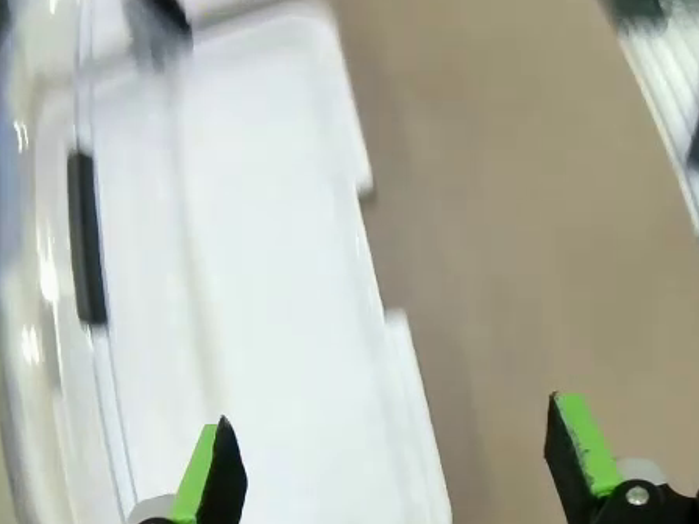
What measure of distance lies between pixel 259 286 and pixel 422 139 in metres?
0.177

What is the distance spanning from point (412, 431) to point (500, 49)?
0.326 meters

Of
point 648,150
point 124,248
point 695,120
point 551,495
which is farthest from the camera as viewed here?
point 695,120

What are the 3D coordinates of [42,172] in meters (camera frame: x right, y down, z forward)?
(-0.298, -0.087, 0.490)

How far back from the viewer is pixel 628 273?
40.8 centimetres

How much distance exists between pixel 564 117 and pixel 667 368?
0.725ft

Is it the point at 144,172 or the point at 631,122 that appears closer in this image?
the point at 631,122

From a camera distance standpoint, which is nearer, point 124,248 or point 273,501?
point 273,501

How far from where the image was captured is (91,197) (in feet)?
0.859

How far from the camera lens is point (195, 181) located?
46.8cm

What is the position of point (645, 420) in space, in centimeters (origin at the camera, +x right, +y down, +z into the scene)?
(22.6, 12.1, 38.1)

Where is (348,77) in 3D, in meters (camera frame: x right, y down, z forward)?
(0.000, -0.160, 0.473)

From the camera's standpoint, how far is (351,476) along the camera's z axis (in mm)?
393

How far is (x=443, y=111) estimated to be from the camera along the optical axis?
0.455m

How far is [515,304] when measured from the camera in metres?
0.415

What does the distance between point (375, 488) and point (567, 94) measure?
1.162ft

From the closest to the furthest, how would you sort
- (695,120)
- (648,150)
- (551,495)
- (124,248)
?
(551,495) → (648,150) → (124,248) → (695,120)

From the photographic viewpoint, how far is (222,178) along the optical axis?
1.523ft

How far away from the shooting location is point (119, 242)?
47.0 centimetres

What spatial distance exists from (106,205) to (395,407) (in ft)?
1.014

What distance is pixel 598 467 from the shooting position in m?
0.106

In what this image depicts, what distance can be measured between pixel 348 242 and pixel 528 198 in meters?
0.146

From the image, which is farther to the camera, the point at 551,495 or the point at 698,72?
the point at 698,72
